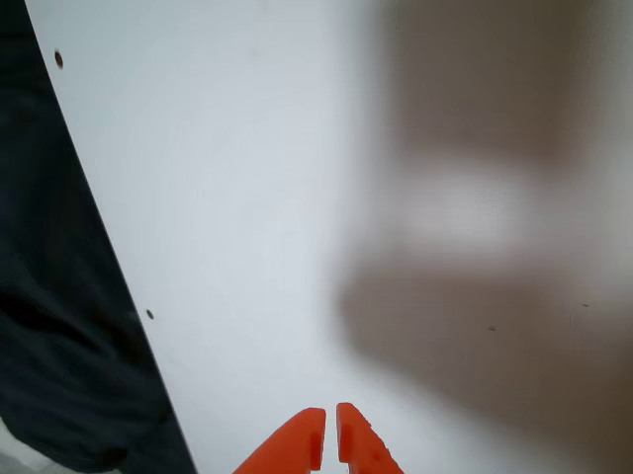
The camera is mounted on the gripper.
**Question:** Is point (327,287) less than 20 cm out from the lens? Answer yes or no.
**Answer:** Yes.

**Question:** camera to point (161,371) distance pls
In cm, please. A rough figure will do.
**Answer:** Roughly 27 cm.

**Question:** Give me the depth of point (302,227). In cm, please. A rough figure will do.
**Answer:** Roughly 11 cm.

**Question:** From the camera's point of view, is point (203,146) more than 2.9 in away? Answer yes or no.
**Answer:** Yes.

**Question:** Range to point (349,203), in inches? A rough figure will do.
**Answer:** Roughly 4 in.

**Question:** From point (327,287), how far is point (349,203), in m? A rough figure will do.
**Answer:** Roughly 0.04 m.

